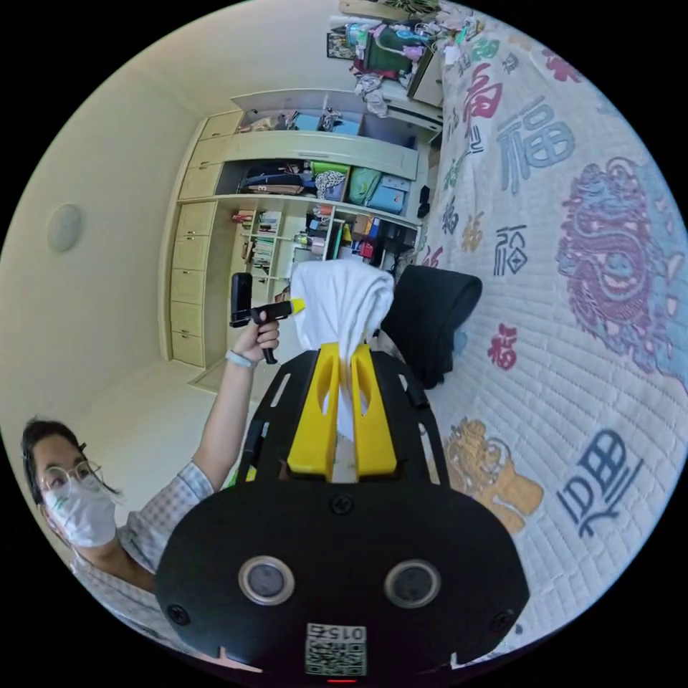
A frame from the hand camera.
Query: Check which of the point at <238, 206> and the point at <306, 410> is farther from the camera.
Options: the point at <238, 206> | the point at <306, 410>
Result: the point at <238, 206>
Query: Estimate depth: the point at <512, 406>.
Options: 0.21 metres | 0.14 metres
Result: 0.14 metres
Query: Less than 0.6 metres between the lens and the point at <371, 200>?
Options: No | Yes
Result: No
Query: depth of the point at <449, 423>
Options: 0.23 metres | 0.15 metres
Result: 0.23 metres
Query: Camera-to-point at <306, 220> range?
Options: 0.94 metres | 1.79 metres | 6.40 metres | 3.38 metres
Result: 1.79 metres
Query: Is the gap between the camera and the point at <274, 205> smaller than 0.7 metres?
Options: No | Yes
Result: No
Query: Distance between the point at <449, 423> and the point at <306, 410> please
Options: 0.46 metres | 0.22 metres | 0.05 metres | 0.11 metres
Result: 0.22 metres
